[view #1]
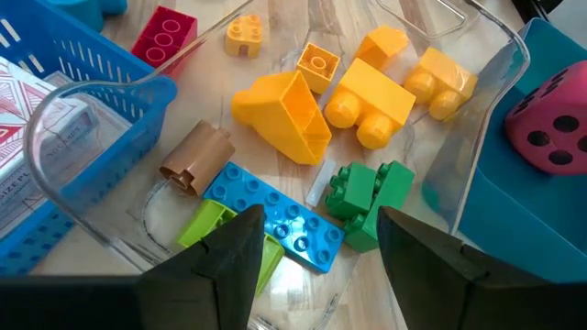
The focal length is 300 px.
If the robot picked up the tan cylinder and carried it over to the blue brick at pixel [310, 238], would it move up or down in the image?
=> down
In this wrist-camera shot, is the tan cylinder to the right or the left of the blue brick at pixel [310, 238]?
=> left
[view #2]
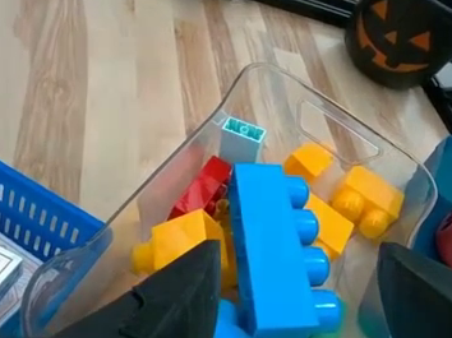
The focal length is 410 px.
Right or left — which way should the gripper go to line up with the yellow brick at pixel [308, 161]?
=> right
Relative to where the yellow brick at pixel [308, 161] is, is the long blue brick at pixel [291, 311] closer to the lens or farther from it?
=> closer
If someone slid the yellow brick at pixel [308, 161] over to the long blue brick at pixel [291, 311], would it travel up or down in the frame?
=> down
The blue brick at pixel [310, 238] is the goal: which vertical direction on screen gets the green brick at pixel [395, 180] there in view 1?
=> down
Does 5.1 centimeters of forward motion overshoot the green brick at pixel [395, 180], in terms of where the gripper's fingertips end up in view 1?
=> no
